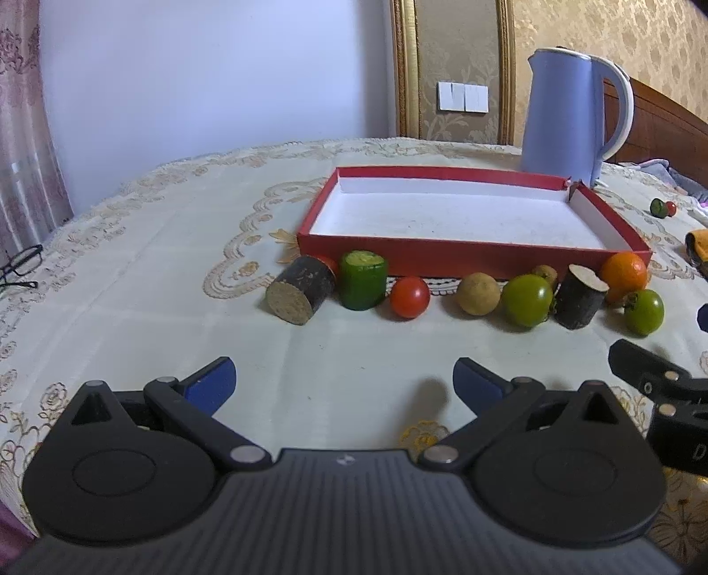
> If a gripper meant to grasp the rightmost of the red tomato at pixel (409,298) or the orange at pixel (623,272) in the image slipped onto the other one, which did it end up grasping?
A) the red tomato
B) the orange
A
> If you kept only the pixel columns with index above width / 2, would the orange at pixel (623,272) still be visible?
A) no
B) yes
B
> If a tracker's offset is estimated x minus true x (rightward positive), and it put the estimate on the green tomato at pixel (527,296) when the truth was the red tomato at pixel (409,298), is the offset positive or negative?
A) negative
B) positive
B
